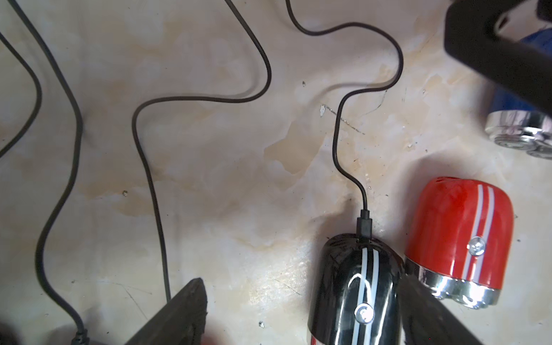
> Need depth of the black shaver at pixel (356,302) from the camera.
Approximately 13.5 cm.
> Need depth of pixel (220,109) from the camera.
Approximately 16.5 cm.
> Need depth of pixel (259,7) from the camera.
Approximately 15.8 cm.
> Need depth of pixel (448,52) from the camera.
Approximately 7.5 cm.
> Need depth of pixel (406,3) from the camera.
Approximately 15.1 cm.
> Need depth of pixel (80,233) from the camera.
Approximately 17.7 cm.
